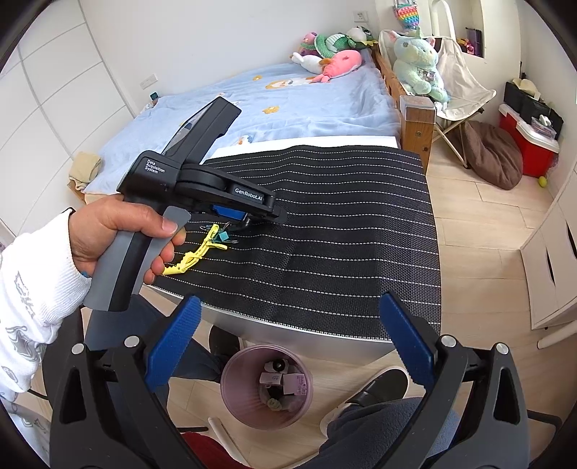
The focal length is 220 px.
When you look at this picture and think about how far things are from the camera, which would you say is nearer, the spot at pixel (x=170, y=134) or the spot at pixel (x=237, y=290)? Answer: the spot at pixel (x=237, y=290)
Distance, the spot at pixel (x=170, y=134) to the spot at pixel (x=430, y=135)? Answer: about 109.5 cm
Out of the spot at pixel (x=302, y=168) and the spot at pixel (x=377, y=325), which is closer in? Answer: the spot at pixel (x=377, y=325)
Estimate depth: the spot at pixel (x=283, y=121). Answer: about 58.9 cm
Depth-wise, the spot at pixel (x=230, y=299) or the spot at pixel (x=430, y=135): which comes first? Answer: the spot at pixel (x=230, y=299)
